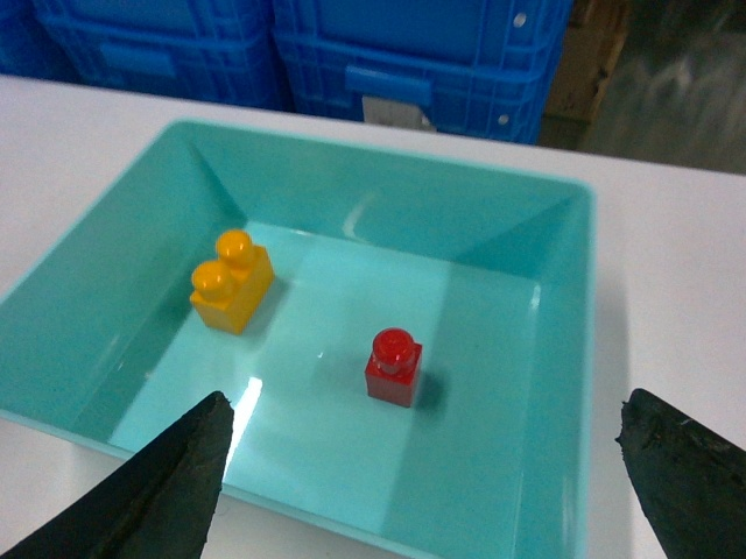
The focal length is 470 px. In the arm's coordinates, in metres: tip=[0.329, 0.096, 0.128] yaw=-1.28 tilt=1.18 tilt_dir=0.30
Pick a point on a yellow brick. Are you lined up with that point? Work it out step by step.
Yellow brick: pixel (231, 283)
Spot straight below the gripper: (406, 552)
Gap right in the image ~ -0.120 m
Gap up in the image ~ 0.160 m
Image right, in the arm's axes = (cos(yaw), sin(yaw)) = (cos(-1.28), sin(-1.28)) = (0.287, -0.958)
Image up, in the arm's axes = (-sin(yaw), cos(yaw)) = (0.958, 0.287)
Move = gap right * image right + gap up * image up = -0.120 * (0.287, -0.958) + 0.160 * (0.958, 0.287) = (0.119, 0.161) m
Target = tip + move = (0.329, 0.096) + (0.119, 0.161) = (0.448, 0.257) m
Length of the move = sqrt(0.119**2 + 0.161**2) = 0.200 m
Lined up (within 0.02 m)? 0.200 >= 0.02, so no
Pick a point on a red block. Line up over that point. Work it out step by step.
Red block: pixel (393, 367)
Spot straight below the gripper: (406, 552)
Gap right in the image ~ -0.007 m
Gap up in the image ~ 0.093 m
Image right, in the arm's axes = (cos(yaw), sin(yaw)) = (cos(-1.28), sin(-1.28)) = (0.287, -0.958)
Image up, in the arm's axes = (-sin(yaw), cos(yaw)) = (0.958, 0.287)
Move = gap right * image right + gap up * image up = -0.007 * (0.287, -0.958) + 0.093 * (0.958, 0.287) = (0.087, 0.033) m
Target = tip + move = (0.329, 0.096) + (0.087, 0.033) = (0.416, 0.129) m
Length of the move = sqrt(0.087**2 + 0.033**2) = 0.093 m
Already lined up (within 0.02 m)? 0.093 >= 0.02, so no
